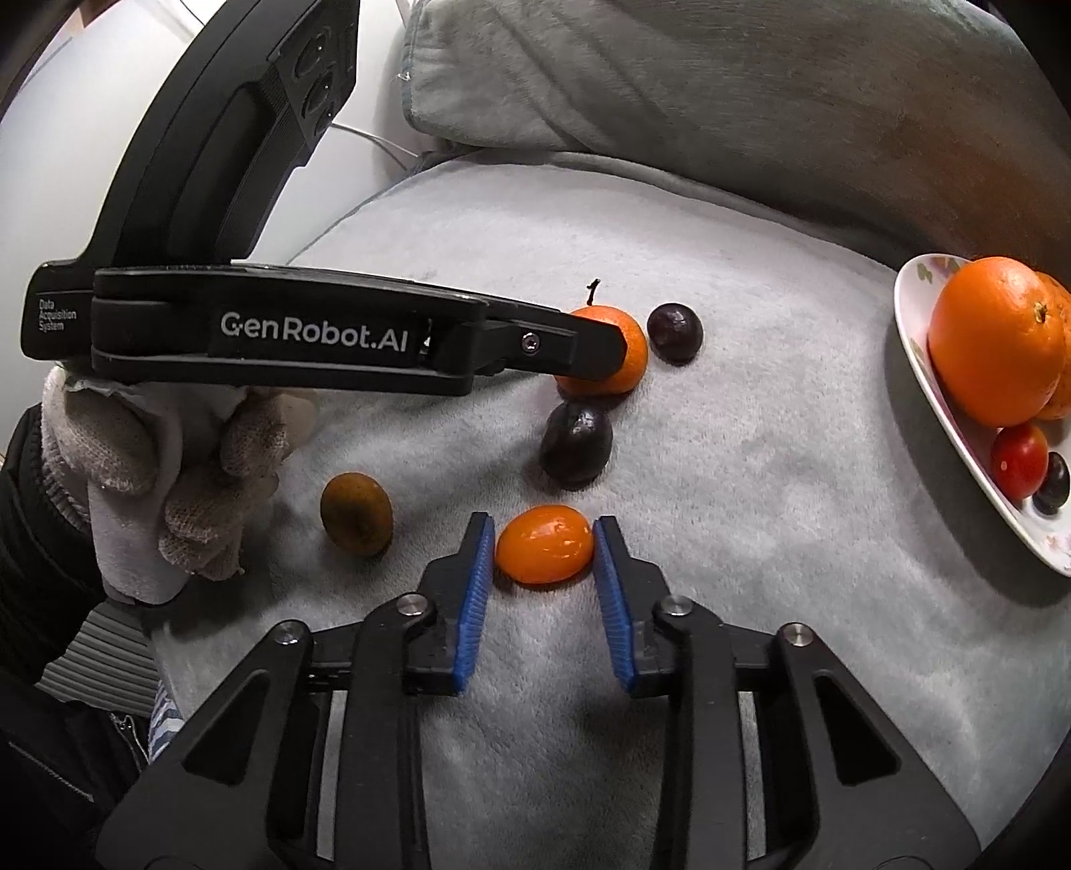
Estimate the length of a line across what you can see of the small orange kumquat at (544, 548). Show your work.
Actual span ≈ 2.5 cm
Endpoints: (544, 504), (544, 588)
Span in pixels = 588 - 504 = 84 px
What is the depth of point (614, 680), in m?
0.097
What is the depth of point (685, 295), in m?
0.181
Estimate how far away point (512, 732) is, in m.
0.092
